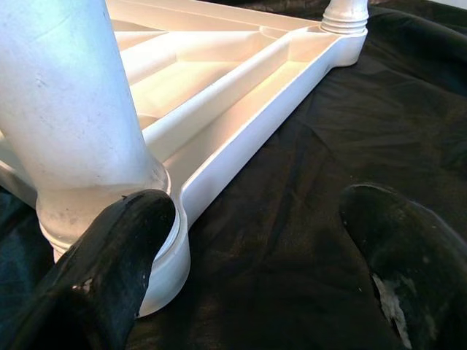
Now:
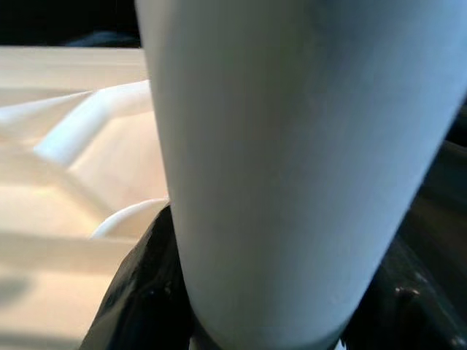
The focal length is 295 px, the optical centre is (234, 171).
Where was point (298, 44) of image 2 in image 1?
out of view
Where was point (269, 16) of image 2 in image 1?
out of view
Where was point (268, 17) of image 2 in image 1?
out of view
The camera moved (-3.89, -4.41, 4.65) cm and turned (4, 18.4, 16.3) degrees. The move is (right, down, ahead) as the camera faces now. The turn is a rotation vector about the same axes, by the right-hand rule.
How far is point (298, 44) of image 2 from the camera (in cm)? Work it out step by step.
In image 1: out of view, so can't triangulate
Estimated depth ≈ 4.0 cm
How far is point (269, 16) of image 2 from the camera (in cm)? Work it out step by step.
In image 1: out of view, so can't triangulate
Estimated depth ≈ 3.9 cm
